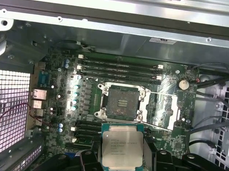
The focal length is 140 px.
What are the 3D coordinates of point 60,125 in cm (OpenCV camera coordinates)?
(-10.3, 7.6, 27.4)

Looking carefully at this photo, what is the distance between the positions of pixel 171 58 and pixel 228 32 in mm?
125

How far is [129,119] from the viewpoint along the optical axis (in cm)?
28.3

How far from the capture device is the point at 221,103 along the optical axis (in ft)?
0.971

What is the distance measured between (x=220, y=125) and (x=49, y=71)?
1.017 feet

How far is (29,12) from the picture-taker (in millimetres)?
129

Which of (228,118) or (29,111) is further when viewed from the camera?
(228,118)

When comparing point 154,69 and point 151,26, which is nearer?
point 151,26

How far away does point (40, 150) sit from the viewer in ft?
0.880

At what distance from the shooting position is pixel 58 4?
5.10 inches

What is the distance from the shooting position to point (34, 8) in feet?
0.422

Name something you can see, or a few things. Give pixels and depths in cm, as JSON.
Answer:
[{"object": "cpu", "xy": [121, 146], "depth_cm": 14.5}, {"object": "socket", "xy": [123, 103], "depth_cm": 28.0}]

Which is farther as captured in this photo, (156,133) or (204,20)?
(204,20)

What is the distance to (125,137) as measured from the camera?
14.5cm

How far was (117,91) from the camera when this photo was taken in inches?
11.01

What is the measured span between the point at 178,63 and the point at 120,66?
0.385 feet

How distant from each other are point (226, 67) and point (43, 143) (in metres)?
0.368

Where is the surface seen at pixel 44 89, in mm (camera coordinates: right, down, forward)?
(-126, 7, 259)
